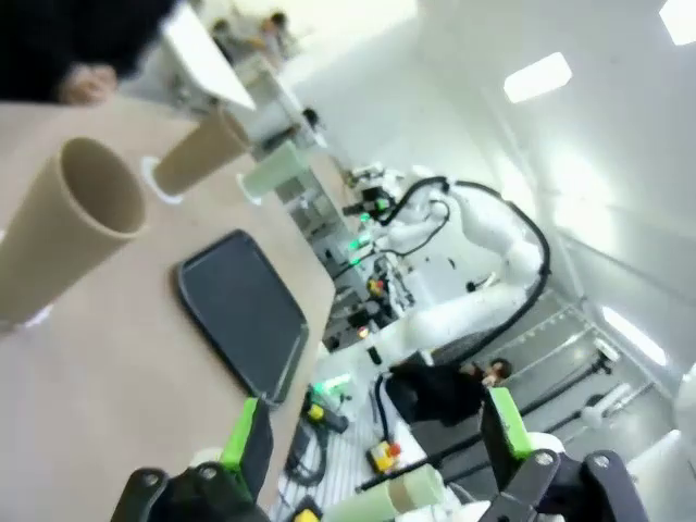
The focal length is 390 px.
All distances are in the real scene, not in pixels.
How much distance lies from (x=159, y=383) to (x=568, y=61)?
3.191m

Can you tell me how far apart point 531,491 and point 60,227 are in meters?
0.259

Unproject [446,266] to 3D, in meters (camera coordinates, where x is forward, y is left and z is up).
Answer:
(2.641, -0.655, 0.002)

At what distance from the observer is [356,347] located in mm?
1113

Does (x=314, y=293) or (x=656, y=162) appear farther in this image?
(x=656, y=162)

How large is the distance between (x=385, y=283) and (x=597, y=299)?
2.995m

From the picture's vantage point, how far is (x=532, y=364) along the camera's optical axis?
4043mm

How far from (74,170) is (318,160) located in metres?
2.378

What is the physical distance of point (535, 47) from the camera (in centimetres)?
265.8

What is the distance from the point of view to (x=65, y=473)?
0.733ft

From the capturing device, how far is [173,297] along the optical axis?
49.3 centimetres

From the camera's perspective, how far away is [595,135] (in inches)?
104.02

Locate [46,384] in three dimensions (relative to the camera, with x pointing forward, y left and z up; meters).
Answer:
(0.253, 0.255, -0.099)

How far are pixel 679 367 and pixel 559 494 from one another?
4125 millimetres

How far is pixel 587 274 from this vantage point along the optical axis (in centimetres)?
404.2

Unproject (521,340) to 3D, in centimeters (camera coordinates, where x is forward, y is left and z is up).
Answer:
(450.3, -210.1, -90.2)

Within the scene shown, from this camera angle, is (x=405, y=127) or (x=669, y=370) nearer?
(x=669, y=370)

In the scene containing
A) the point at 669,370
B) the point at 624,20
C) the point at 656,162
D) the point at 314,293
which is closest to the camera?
the point at 314,293

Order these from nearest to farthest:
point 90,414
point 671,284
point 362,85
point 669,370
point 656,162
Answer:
1. point 90,414
2. point 656,162
3. point 671,284
4. point 669,370
5. point 362,85

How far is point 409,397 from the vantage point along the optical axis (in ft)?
9.990

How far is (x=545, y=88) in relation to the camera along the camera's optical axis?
2.911m

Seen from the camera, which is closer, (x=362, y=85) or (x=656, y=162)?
(x=656, y=162)

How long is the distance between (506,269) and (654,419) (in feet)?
9.936
